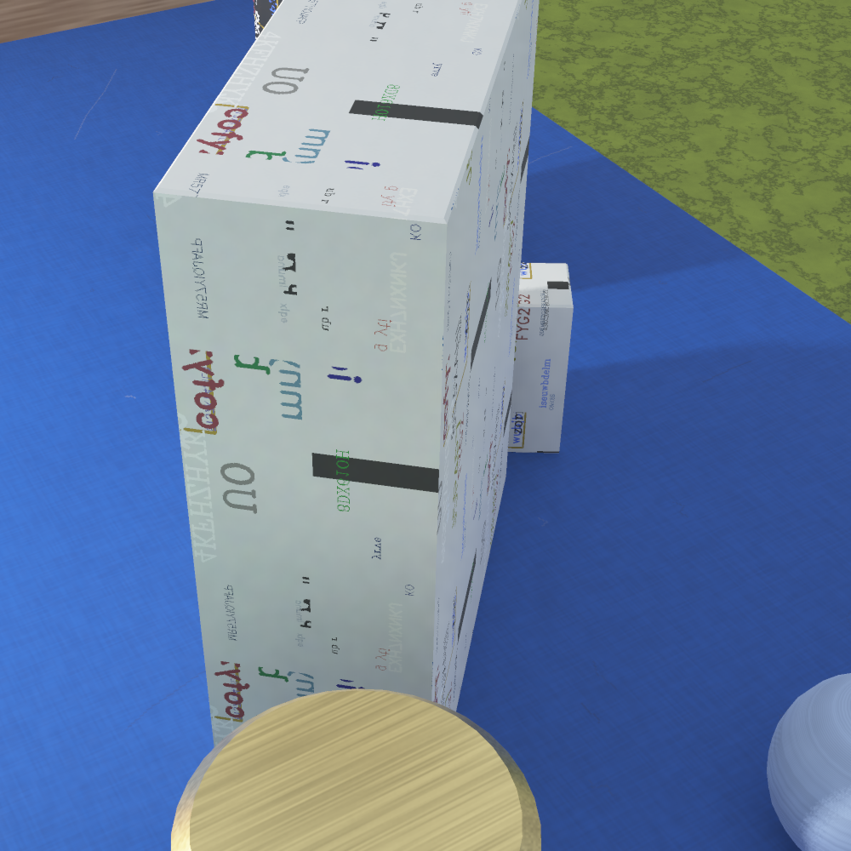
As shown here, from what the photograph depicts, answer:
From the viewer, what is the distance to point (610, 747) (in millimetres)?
440

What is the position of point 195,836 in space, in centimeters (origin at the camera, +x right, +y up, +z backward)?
(-4.5, -8.0, -28.2)

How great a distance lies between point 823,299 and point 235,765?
1.776 meters

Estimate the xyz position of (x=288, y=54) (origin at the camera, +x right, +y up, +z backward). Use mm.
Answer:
(-33, 88, -344)

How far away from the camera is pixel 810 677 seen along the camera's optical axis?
0.464 meters

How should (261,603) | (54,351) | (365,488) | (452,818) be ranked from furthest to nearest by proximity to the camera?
(54,351)
(261,603)
(365,488)
(452,818)

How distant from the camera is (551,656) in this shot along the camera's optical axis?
0.470 m

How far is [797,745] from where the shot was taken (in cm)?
38.7

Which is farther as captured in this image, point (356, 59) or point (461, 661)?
point (461, 661)

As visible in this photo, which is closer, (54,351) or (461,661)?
(461,661)

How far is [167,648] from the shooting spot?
46.9 cm

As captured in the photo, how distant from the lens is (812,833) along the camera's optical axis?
38.3 cm

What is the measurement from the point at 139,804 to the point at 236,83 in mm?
213

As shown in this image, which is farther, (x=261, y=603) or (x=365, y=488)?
(x=261, y=603)

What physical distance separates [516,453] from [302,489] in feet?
0.744

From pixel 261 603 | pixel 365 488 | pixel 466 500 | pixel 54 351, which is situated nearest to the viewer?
pixel 365 488

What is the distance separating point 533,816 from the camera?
0.953ft

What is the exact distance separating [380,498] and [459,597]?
0.290 ft

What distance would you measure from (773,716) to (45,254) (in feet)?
1.277

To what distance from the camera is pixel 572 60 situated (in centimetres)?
255.5

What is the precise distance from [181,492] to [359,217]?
264 millimetres

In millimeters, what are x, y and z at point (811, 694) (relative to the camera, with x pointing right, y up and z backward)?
(107, -74, -398)

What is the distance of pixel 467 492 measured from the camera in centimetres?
39.7
